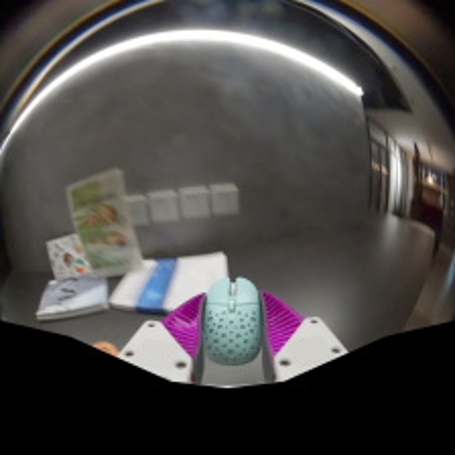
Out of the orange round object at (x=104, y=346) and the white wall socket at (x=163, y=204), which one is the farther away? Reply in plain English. Comparing the orange round object at (x=104, y=346) with the white wall socket at (x=163, y=204), the object at greater depth is the white wall socket.
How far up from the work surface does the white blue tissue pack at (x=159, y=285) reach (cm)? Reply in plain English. The white blue tissue pack at (x=159, y=285) stands 3.1 centimeters high.
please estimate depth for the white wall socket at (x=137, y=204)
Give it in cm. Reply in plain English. The distance between the lens and the white wall socket at (x=137, y=204) is 52.9 centimeters.
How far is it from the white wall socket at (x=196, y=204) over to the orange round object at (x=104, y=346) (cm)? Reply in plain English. The distance from the white wall socket at (x=196, y=204) to the orange round object at (x=104, y=346) is 50.9 centimeters.
